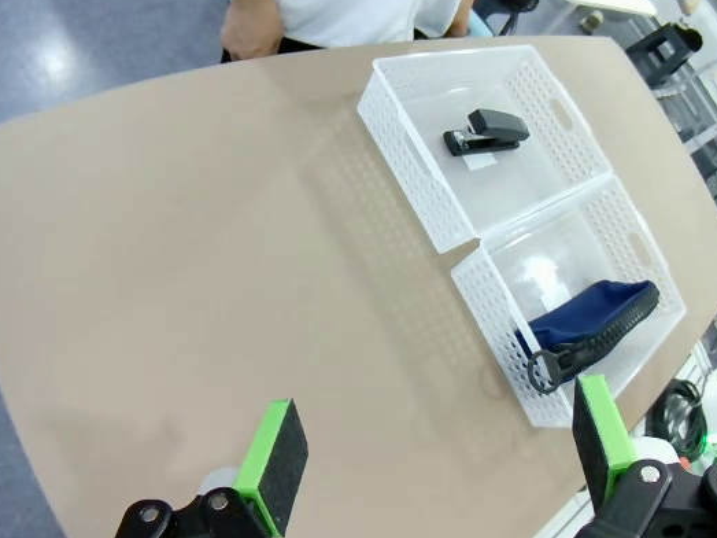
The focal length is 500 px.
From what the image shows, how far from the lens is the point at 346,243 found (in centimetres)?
48.4

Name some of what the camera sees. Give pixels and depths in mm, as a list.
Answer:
- black stapler [484,132]: 549 mm

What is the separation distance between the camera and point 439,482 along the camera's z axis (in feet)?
1.43

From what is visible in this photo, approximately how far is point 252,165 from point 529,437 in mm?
402

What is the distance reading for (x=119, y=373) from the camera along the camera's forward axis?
36.1 centimetres

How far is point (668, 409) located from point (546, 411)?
487 mm

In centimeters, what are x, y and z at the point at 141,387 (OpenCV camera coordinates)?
(-17.4, 9.4, 36.5)

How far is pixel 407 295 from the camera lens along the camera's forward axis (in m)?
0.49

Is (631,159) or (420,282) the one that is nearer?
(420,282)

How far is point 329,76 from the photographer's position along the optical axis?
55.0 centimetres

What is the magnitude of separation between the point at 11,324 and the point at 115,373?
0.10 metres

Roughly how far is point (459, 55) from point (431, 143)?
11.6cm

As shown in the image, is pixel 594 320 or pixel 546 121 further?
pixel 546 121

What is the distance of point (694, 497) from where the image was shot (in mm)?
75

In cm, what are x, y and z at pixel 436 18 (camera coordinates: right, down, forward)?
(12.2, -40.3, 72.4)

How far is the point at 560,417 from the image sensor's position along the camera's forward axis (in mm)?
448

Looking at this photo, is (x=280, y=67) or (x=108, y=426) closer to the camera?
(x=108, y=426)

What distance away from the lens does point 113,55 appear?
1.44m
